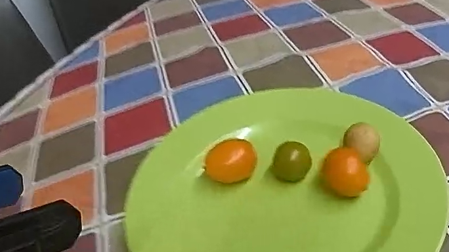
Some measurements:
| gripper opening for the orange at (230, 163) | 37 mm |
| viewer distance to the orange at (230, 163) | 281 mm |
